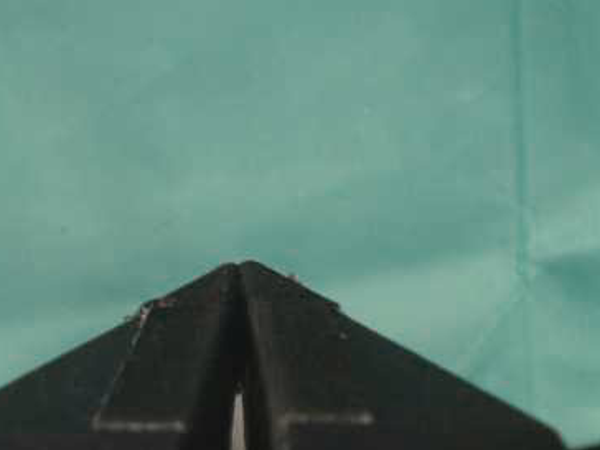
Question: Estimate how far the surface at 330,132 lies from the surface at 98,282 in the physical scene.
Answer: 10.9 cm.

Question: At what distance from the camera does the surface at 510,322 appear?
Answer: 43.4 cm.

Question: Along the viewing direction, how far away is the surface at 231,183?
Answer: 41.0 cm.

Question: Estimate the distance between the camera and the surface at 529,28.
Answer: 39.8 cm.

